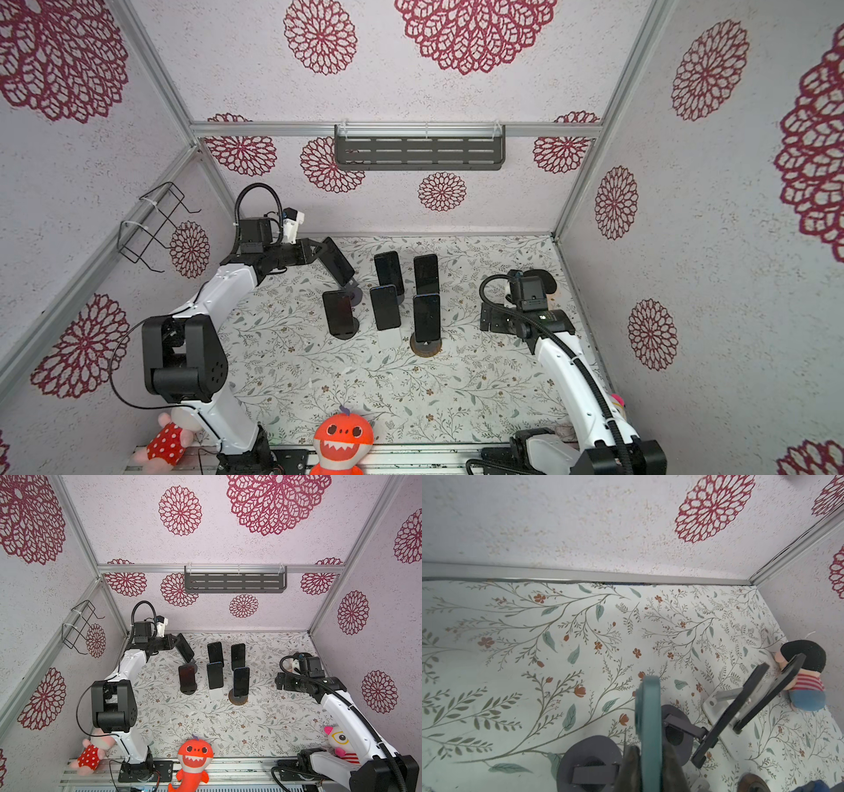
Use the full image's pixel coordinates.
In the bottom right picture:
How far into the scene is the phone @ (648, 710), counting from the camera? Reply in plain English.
It's 3.1 inches away.
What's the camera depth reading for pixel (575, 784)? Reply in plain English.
9.8 inches from the camera.
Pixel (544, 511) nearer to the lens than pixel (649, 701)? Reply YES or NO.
NO
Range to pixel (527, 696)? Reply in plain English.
Roughly 10.9 inches.
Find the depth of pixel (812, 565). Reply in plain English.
It's 25.5 inches away.
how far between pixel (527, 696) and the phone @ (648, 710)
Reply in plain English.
It's about 9.6 inches.
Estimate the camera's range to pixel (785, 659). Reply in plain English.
Its depth is about 21.3 inches.
